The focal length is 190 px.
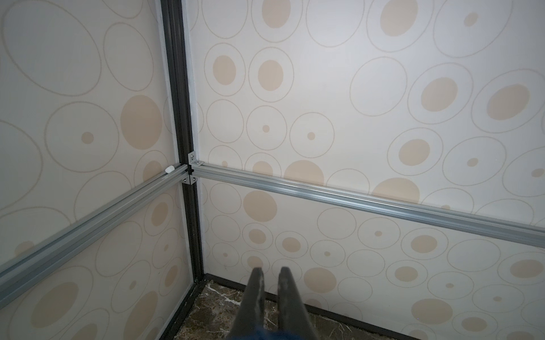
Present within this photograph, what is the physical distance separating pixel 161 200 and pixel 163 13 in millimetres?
399

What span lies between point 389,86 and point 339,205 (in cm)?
26.7

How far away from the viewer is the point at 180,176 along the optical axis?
0.507 metres

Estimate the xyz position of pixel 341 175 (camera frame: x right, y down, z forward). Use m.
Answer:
(0.177, 0.013, 0.476)

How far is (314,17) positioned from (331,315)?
78.9cm

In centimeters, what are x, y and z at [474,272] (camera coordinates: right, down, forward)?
(53.3, 25.0, 49.5)

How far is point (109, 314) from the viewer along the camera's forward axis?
399mm

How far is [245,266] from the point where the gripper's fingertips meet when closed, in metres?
0.656

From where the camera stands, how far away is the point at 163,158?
478 millimetres

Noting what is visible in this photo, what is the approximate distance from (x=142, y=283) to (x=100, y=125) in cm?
37.4

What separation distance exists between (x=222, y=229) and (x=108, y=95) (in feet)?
1.509

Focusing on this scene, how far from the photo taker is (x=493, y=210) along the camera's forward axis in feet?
1.396

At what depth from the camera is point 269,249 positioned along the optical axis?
0.632 meters

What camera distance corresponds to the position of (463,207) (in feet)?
1.438

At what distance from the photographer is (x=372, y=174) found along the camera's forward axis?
457 mm

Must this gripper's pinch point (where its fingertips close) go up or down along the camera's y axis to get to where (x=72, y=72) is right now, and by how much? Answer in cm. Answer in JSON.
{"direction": "up", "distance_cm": 18.1}

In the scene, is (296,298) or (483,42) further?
(483,42)

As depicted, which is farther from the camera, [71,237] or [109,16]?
[109,16]

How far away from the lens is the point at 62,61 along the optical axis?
26.0 centimetres

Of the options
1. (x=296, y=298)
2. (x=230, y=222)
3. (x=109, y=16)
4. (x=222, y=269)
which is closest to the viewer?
(x=296, y=298)

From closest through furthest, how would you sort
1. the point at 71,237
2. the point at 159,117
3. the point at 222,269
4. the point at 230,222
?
the point at 71,237 → the point at 159,117 → the point at 230,222 → the point at 222,269

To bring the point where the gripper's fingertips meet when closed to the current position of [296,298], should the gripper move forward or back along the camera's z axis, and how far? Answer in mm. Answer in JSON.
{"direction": "back", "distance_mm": 23}

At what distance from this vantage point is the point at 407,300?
58.1cm

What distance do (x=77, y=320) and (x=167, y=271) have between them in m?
0.243

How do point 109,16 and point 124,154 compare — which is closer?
point 109,16

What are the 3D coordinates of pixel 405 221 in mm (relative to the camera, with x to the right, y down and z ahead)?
(345, 124, 487)

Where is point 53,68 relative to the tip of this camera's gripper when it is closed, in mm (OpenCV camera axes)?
(-287, -177, 157)
